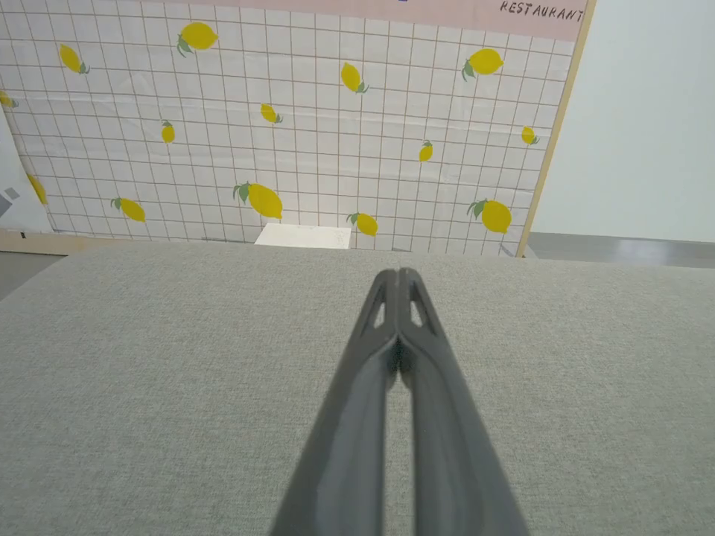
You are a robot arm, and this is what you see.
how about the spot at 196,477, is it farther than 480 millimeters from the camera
no
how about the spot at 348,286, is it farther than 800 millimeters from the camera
no
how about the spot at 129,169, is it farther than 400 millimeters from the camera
yes
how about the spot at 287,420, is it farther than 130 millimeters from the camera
yes
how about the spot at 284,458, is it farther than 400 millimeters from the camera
no
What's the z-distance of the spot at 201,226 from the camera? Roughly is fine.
about 38 inches
